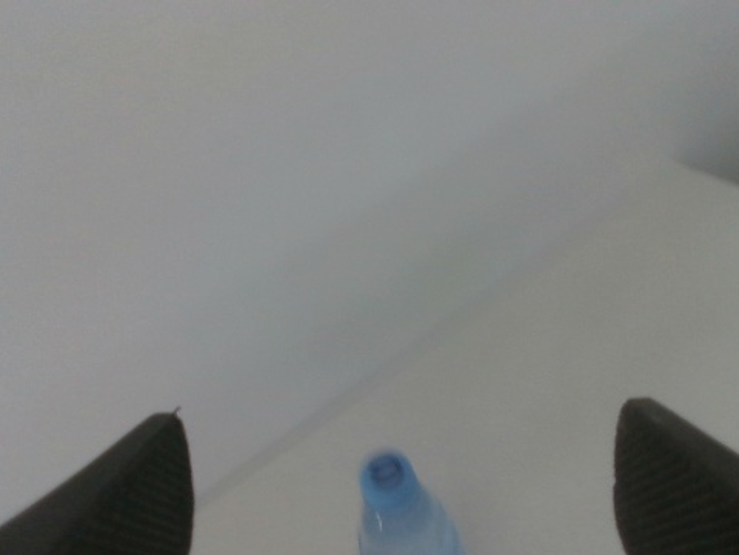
* **nearer of the surface at (113,466) and the surface at (105,102):** the surface at (113,466)
* **deeper object, the surface at (430,228) vs the surface at (185,375):** the surface at (430,228)
* **the surface at (524,59) z-depth:** 64.0 centimetres
* **Distance (the surface at (524,59), the surface at (665,298)):** 26.3 centimetres
* **measured depth of the surface at (665,298):** 66.5 centimetres
* **point-to-point distance the surface at (567,284)–the surface at (105,102):** 47.9 centimetres
* **measured depth of the surface at (567,284):** 72.1 centimetres
